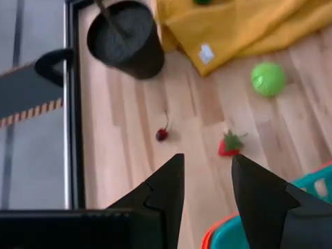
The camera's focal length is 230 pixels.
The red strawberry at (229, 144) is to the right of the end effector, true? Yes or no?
yes

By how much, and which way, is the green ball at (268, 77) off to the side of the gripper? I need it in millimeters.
102 millimetres right

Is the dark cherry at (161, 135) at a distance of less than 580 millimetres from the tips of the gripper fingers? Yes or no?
yes

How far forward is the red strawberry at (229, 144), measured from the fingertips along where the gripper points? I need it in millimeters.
202 millimetres

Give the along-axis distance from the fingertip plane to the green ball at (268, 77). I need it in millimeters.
241 millimetres

